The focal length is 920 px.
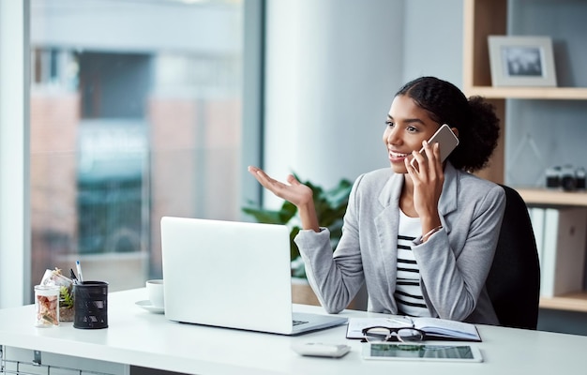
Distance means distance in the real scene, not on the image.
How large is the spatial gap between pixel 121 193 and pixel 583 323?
6.55 feet

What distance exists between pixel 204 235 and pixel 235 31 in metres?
2.65

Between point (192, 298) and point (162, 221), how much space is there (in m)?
0.19

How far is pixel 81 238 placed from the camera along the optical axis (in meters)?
3.74

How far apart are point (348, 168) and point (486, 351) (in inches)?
94.4

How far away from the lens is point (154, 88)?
409cm

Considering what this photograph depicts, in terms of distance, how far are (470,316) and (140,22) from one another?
220 cm

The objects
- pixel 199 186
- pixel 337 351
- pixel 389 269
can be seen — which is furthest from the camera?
pixel 199 186

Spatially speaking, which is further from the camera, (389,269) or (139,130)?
(139,130)

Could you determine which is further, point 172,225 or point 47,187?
point 47,187

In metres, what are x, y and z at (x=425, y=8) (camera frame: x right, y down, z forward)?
(0.59, -0.80, 4.10)

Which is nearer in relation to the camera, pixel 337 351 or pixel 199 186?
pixel 337 351

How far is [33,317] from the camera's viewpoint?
215 centimetres

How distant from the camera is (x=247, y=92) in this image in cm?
456

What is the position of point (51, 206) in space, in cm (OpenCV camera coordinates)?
(-94, 7, 356)

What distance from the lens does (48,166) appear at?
3525mm

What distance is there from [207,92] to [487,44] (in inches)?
56.2

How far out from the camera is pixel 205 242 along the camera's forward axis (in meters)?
2.01

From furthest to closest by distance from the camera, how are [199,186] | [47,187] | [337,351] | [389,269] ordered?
[199,186] → [47,187] → [389,269] → [337,351]

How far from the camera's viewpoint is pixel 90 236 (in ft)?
12.4

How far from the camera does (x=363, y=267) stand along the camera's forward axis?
2.46 metres

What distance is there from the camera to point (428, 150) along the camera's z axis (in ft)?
7.43

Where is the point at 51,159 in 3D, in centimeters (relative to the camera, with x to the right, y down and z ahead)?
(-94, -11, 354)
